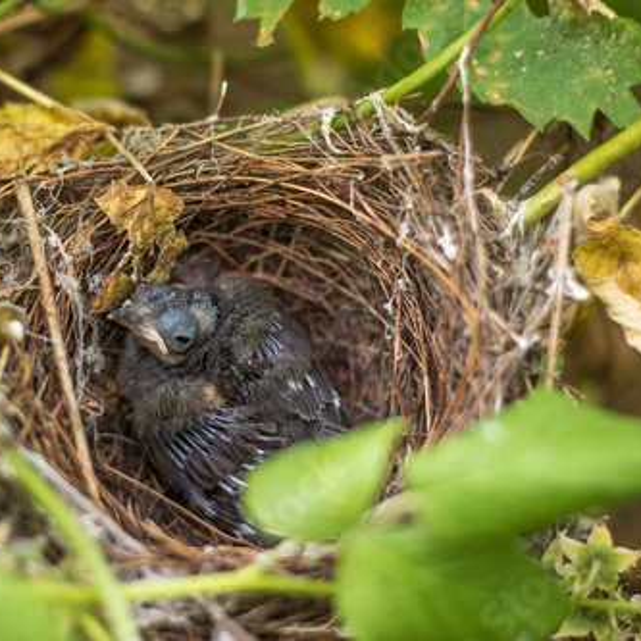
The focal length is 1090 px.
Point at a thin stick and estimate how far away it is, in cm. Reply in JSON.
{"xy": [58, 337], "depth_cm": 20.1}
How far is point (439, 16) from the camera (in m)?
0.206
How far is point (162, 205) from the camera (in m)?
0.216
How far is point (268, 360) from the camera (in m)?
0.221
